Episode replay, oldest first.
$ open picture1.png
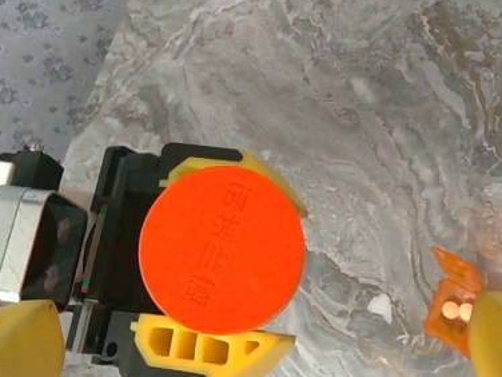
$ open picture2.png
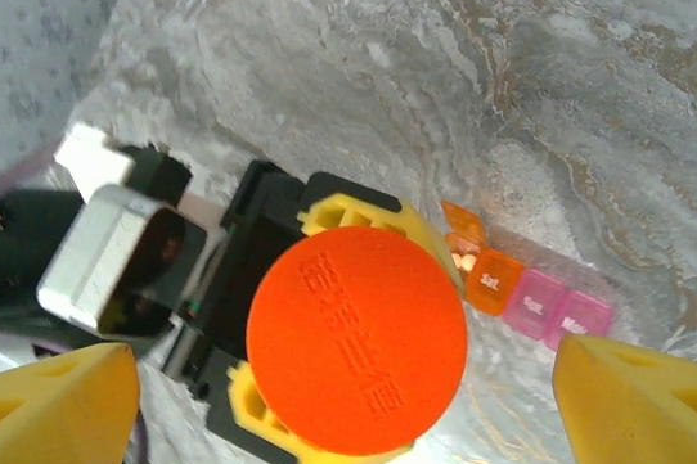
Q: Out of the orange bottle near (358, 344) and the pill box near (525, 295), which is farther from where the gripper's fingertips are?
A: The pill box.
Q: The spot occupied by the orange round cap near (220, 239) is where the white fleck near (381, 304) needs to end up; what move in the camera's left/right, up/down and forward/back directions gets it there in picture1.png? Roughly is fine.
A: Left 10 cm; up 10 cm; back 24 cm.
